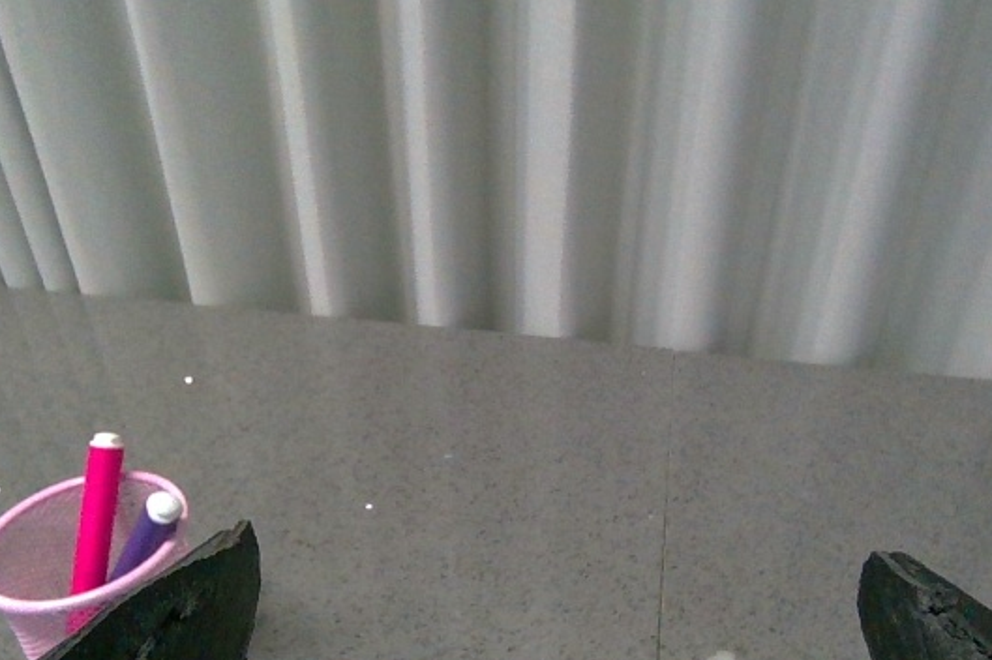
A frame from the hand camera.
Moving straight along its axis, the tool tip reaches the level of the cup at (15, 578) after 167 millimeters.
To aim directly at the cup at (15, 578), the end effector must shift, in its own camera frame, down.
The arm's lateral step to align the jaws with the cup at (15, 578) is 223 millimeters to the left.
